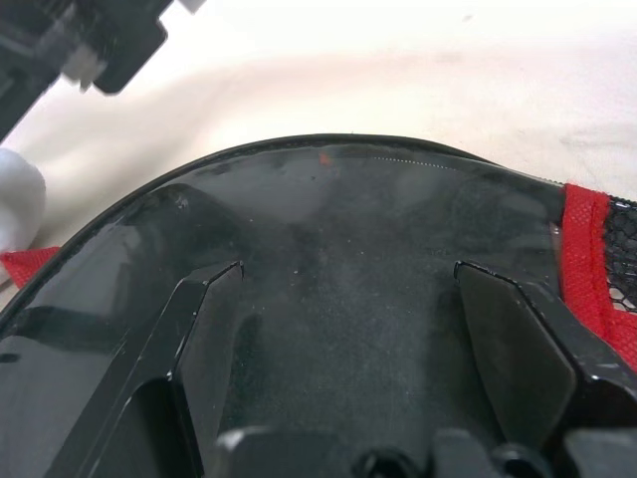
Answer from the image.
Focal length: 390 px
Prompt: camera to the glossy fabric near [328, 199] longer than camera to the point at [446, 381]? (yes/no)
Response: Yes.

